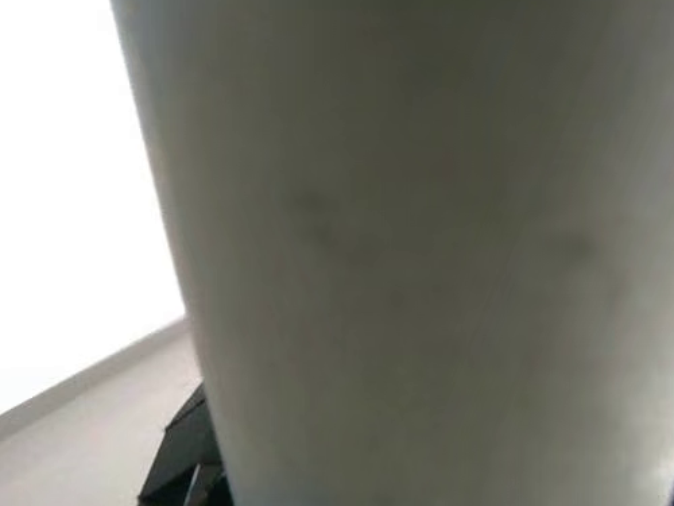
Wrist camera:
**Question:** What's the as-the-crow-flies distance from the surface at (x=553, y=391) to the leg @ (x=437, y=262)? Reply in plain English.
**Answer:** Approximately 1.8 cm.

**Question:** the depth at the leg @ (x=437, y=262)? Reply in plain English.
**Answer:** About 4.3 cm from the camera.

**Question:** What's the depth of the surface at (x=303, y=115) in this frame? Reply in plain English.
**Answer:** Approximately 4.0 cm.

**Question:** Is it more than 10 cm from the camera to the surface at (x=651, y=309)?
**Answer:** No.

**Question:** What's the distance to the surface at (x=298, y=311) from the camera position? Reply in plain English.
**Answer:** I'd say 4.8 cm.

**Question:** What's the depth to the surface at (x=553, y=391)? Reply in plain English.
**Answer:** Its depth is about 4.8 cm.

**Question:** Need depth of the surface at (x=599, y=66) from the camera. Reply in plain English.
**Answer:** 3.7 cm, roughly.

**Question:** What is the depth value of the surface at (x=655, y=423)? Reply in plain English.
**Answer:** About 5.4 cm from the camera.

